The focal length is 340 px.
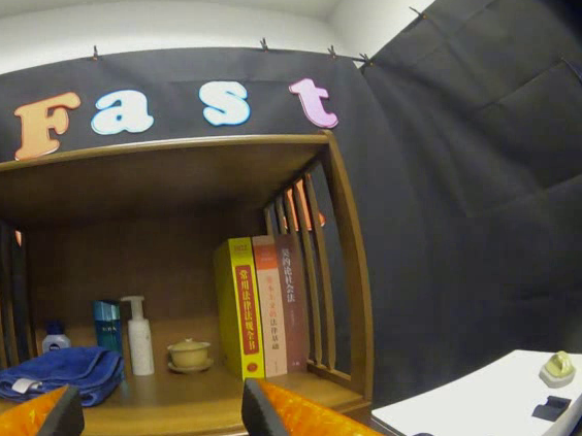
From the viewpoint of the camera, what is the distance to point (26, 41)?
3.500 feet

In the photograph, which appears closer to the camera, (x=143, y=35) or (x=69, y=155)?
(x=69, y=155)

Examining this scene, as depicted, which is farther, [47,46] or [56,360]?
[47,46]

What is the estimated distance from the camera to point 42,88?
99.1cm

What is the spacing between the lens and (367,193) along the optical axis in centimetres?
126.7

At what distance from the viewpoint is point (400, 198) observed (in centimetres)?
131.4

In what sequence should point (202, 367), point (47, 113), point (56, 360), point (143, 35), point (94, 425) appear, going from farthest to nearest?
point (143, 35) > point (47, 113) > point (202, 367) > point (56, 360) > point (94, 425)

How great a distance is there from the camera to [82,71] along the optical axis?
106.8 centimetres

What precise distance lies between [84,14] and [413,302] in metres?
2.148

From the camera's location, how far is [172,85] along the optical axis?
1.164 meters

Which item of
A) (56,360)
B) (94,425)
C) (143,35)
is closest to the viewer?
(94,425)

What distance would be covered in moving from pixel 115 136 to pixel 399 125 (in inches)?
46.51

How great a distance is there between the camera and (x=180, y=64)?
1.212 meters

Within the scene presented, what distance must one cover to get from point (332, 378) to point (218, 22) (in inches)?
69.19

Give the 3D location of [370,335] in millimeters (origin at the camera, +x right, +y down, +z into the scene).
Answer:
(113, 162, 404)

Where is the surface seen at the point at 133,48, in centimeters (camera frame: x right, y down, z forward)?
(-59.7, -89.3, 121.5)

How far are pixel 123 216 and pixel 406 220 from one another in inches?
40.78

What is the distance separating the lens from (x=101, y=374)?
0.401 meters

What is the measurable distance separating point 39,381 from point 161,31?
1.650 metres

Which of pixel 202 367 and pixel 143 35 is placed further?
pixel 143 35

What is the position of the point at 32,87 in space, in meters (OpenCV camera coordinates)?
(-0.953, -0.667, 0.977)

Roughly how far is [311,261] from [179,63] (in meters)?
1.128

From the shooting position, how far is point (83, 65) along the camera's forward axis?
108.0 cm
